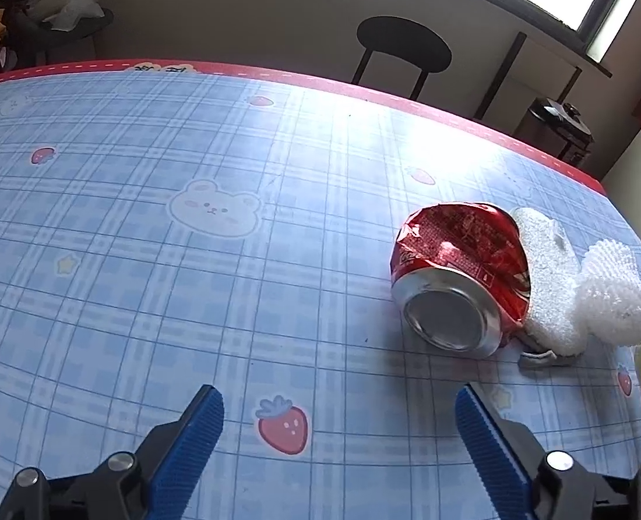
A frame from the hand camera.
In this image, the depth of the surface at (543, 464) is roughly 6.0 centimeters.
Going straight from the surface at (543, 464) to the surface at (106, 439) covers 17.5 centimeters.
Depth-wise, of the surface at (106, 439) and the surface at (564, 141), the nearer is the surface at (106, 439).
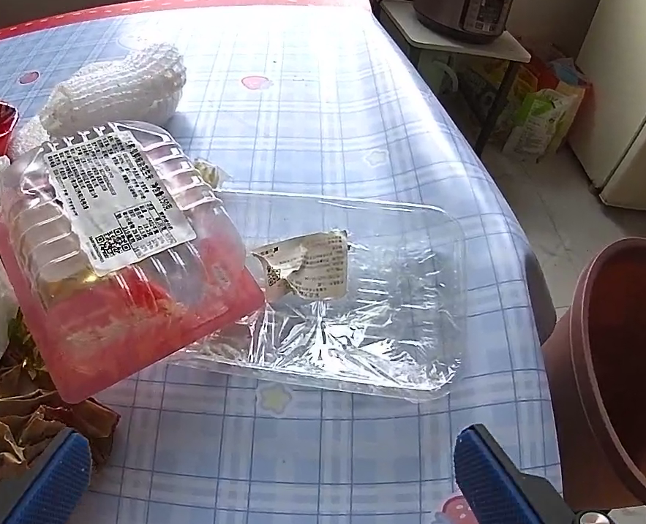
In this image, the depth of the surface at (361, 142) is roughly 34.4 centimeters.
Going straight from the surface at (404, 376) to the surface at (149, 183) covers 16.3 centimeters.
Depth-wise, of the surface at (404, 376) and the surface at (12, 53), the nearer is the surface at (404, 376).
